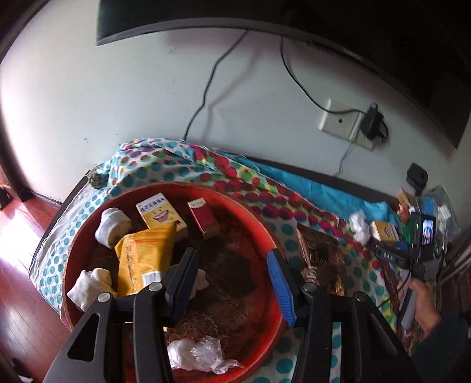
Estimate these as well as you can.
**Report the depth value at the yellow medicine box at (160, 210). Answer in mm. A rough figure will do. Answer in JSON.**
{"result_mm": 272}

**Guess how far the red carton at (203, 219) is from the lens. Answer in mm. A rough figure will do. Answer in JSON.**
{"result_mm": 275}

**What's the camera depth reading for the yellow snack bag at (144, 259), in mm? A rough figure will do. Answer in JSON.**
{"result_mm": 182}

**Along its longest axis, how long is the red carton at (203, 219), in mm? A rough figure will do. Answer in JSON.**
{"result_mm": 68}

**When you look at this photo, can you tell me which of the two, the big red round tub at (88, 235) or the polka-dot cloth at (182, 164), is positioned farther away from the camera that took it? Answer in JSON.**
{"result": "polka-dot cloth"}

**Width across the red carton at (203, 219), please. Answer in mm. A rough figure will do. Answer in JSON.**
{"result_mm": 29}

